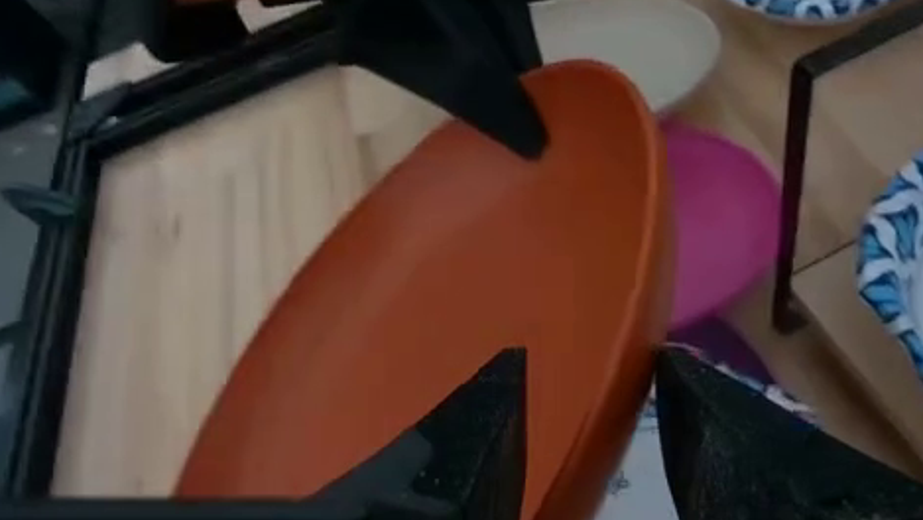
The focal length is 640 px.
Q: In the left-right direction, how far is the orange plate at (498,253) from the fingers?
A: 2.6 cm to the left
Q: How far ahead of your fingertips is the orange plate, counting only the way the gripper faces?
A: 9.9 cm
